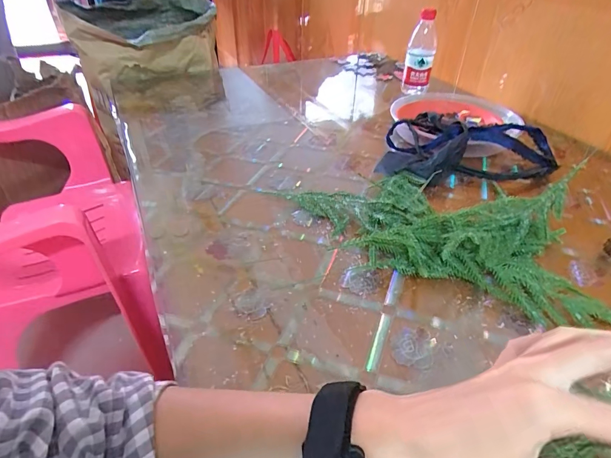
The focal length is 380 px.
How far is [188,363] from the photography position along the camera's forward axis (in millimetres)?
339

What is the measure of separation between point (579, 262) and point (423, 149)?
0.281 meters

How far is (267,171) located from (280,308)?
0.908 feet

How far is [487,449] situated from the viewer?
0.581 feet

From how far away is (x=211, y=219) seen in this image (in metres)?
0.501

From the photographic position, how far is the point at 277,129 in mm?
721

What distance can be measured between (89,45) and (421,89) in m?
0.798

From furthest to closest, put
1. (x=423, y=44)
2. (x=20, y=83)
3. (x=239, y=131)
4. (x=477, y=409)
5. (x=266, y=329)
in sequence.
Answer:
(x=20, y=83), (x=423, y=44), (x=239, y=131), (x=266, y=329), (x=477, y=409)

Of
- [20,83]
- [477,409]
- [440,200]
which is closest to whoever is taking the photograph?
[477,409]

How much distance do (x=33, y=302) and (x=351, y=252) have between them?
0.593m

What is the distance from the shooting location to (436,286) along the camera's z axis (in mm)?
419

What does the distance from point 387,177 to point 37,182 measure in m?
0.943

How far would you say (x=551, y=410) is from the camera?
0.567ft

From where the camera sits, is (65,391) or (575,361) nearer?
(575,361)

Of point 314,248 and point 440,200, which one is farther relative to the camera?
point 440,200

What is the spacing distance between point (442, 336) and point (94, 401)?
0.962ft

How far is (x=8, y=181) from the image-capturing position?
95.4 centimetres

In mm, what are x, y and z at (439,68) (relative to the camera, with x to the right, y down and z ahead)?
(342, -408, 972)

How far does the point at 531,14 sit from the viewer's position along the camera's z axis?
834 mm

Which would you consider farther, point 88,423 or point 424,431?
point 88,423

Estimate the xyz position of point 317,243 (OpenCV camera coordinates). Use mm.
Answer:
(15, 18, 474)

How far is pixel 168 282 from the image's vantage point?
0.419m

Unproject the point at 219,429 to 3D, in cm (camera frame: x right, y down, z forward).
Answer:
(-5.4, 12.5, 23.8)
